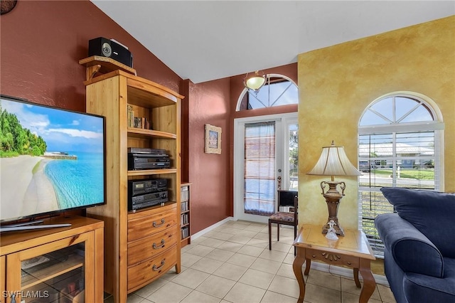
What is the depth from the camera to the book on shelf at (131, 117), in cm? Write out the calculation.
Edges: (130, 104), (131, 127)
Actual size across the view ≈ 21.8 cm
Size in the image = √((131 − 130)² + (127 − 104)²) = 23 px
Focal length ≈ 210 px
Depth = focal length × actual size / size in the image = 210 × 21.8 / 23 = 199.0 cm
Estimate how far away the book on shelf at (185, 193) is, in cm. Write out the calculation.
Edges: (184, 186), (184, 201)
Actual size across the view ≈ 21.8 cm
Size in the image = 201 − 186 = 15 px
Depth = focal length × actual size / size in the image = 210 × 21.8 / 15 = 305.2 cm
